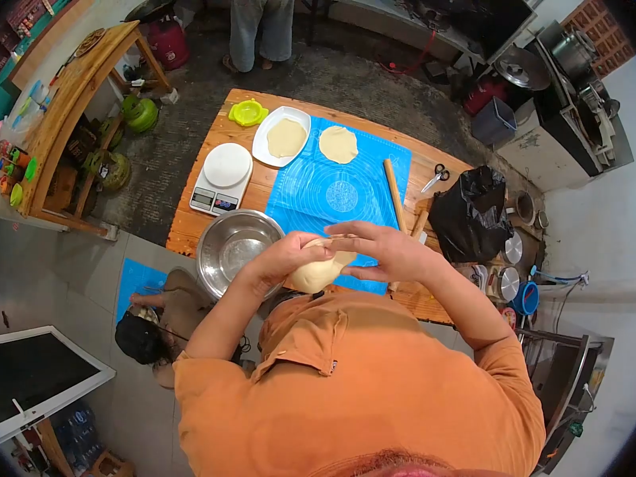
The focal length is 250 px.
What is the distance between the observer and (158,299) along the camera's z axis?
1028mm

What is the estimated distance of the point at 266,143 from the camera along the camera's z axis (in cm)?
68.2

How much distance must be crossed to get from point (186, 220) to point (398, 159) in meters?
0.682

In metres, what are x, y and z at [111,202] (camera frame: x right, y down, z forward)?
(-1.421, -0.245, 1.220)

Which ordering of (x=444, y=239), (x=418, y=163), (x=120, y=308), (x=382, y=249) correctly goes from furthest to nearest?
1. (x=120, y=308)
2. (x=418, y=163)
3. (x=444, y=239)
4. (x=382, y=249)

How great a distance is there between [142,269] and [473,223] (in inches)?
67.98

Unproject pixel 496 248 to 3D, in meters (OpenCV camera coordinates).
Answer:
(0.552, 0.031, 0.608)

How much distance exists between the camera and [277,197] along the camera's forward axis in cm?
68.4

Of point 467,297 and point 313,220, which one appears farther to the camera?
point 313,220

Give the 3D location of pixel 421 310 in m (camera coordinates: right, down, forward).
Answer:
(0.329, 0.228, 0.702)

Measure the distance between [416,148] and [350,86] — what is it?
1.212 m

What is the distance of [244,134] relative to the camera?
2.254 feet

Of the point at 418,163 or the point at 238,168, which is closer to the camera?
the point at 238,168

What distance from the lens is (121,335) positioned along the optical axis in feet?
2.129

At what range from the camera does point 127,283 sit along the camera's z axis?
1.238m

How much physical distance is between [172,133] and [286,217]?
1322mm

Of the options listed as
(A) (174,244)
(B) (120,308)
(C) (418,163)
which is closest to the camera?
(A) (174,244)

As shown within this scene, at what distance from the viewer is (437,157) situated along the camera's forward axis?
0.761m

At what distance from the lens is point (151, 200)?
51.27 inches

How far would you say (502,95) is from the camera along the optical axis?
1.339 metres

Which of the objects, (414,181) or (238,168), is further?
(414,181)

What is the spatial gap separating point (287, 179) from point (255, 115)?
242 mm

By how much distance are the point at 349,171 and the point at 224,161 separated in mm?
368
